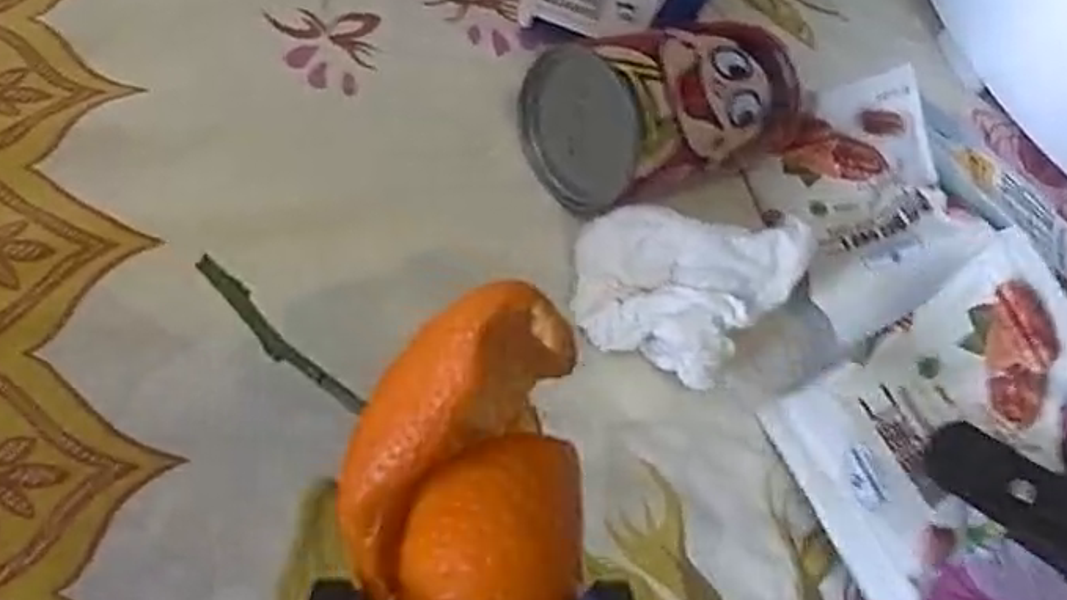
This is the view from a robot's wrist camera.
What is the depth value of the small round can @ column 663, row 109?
Maybe 26.4 centimeters.

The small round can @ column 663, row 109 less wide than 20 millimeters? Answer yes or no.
no

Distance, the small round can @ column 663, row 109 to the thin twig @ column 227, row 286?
Close to 13.1 centimeters.

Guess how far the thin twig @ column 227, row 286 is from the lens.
I'd estimate 24.3 centimeters.

